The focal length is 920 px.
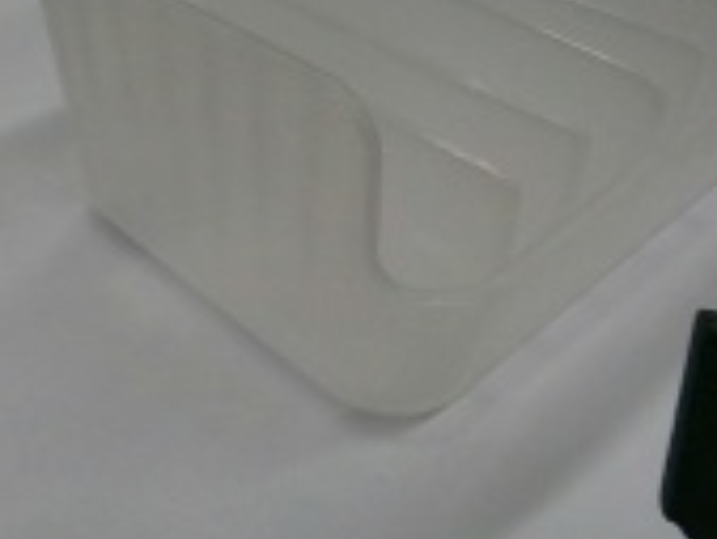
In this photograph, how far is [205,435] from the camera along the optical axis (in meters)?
0.220

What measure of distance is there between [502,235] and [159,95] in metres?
0.082

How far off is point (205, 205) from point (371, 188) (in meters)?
0.059

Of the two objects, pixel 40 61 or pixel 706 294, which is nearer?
pixel 706 294

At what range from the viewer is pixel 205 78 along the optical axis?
0.629ft

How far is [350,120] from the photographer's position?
0.556ft

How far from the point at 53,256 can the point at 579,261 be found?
0.143m

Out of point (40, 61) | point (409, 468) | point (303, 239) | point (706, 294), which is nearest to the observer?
point (303, 239)

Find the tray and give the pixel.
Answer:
[439, 99]

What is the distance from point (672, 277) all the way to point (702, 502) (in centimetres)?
19.1

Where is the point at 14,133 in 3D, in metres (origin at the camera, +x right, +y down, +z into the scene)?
(-0.118, -0.047, 0.303)

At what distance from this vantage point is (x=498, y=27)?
27.9 centimetres

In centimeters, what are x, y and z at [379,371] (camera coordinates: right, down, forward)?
(0.4, 2.3, 21.3)

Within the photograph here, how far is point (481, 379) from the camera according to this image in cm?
24.0

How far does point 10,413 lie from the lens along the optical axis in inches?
8.53

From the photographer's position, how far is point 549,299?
240mm

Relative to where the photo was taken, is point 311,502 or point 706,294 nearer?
point 311,502

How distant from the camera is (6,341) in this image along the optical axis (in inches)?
9.18
